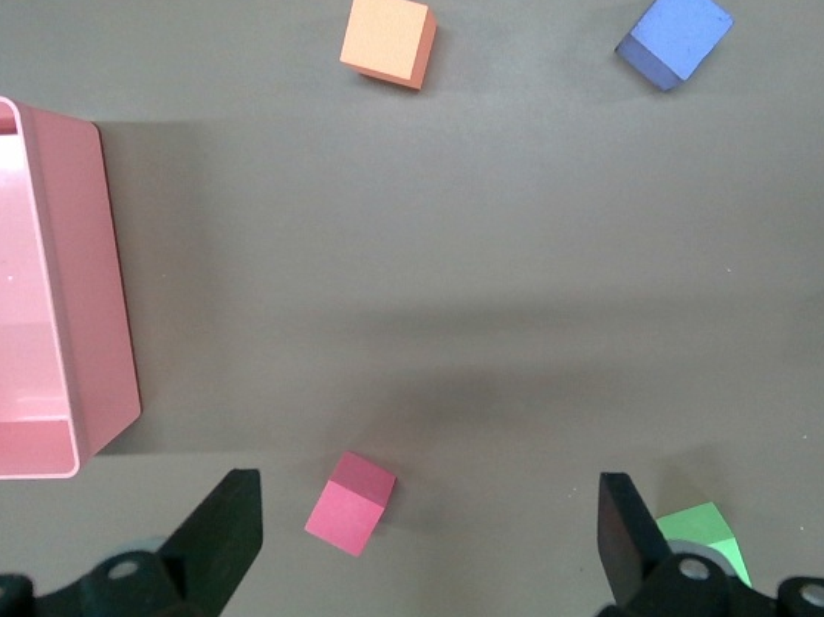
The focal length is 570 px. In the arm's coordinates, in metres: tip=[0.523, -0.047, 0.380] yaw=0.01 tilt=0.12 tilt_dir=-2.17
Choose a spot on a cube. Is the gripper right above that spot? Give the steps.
Cube: pixel (390, 33)
Going straight down, the gripper lands at: (485, 258)
Gap right in the picture: about -0.072 m
Gap up in the picture: about 0.195 m
Picture right, in the arm's axes = (cos(yaw), sin(yaw)) = (cos(0.01), sin(0.01)) = (1.000, 0.010)
Picture up, in the arm's axes = (-sin(yaw), cos(yaw)) = (-0.010, 1.000)
Move = gap right * picture right + gap up * picture up = -0.072 * (1.000, 0.010) + 0.195 * (-0.010, 1.000) = (-0.074, 0.194) m
Target = tip + move = (0.523, -0.047) + (-0.074, 0.194) = (0.449, 0.147) m
Distance to move = sqrt((-0.074)^2 + 0.194^2) = 0.208 m
Lined up (within 0.02 m)? 0.208 >= 0.02, so no
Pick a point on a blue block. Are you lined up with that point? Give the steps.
Blue block: pixel (681, 27)
Going straight down, the gripper lands at: (485, 258)
Gap right in the picture: about 0.158 m
Gap up in the picture: about 0.193 m
Picture right, in the arm's axes = (cos(yaw), sin(yaw)) = (cos(0.01), sin(0.01)) = (1.000, 0.010)
Picture up, in the arm's axes = (-sin(yaw), cos(yaw)) = (-0.010, 1.000)
Move = gap right * picture right + gap up * picture up = 0.158 * (1.000, 0.010) + 0.193 * (-0.010, 1.000) = (0.156, 0.195) m
Target = tip + move = (0.523, -0.047) + (0.156, 0.195) = (0.679, 0.148) m
Distance to move = sqrt(0.156^2 + 0.195^2) = 0.250 m
Lined up (within 0.02 m)? 0.250 >= 0.02, so no
